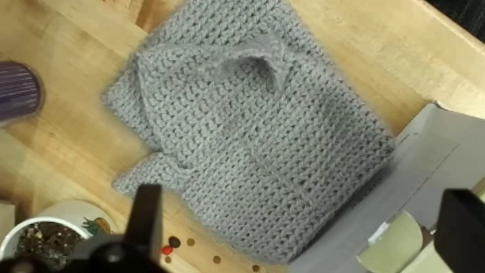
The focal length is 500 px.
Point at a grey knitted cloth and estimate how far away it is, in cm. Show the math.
Pixel: (231, 95)
Edges: (177, 192), (318, 45)
Apparent size = √((318 − 177)² + (192 − 45)²) = 204 px
Real size ≈ 14.7 cm
Depth = focal length × real size ÷ apparent size = 500 × 14.7 ÷ 204 = 36.0 cm
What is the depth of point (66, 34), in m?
0.391
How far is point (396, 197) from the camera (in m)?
0.300
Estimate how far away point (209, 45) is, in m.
0.363
